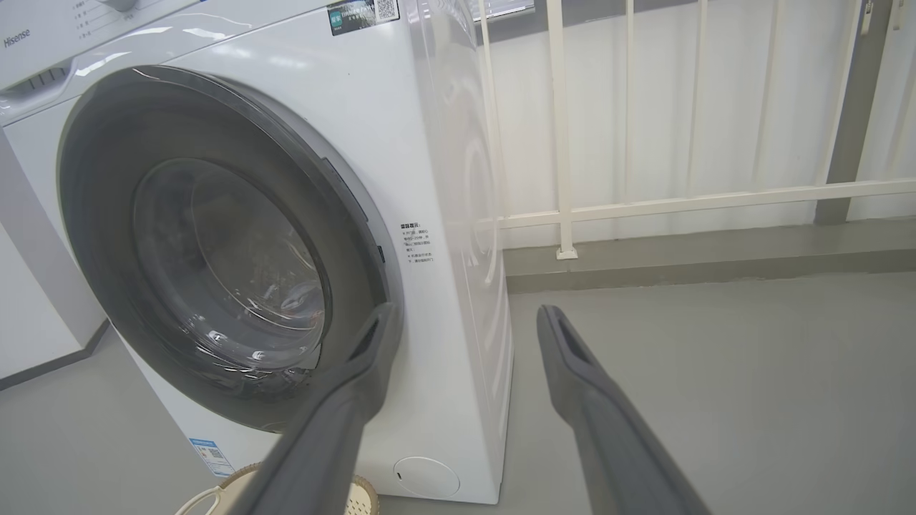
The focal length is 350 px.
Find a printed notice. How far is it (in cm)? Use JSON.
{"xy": [415, 234], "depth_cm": 37.4}
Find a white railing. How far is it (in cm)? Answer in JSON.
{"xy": [819, 192], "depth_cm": 94.7}
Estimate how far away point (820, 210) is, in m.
1.04
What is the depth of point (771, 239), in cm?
103.4
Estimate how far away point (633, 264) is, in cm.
107.0
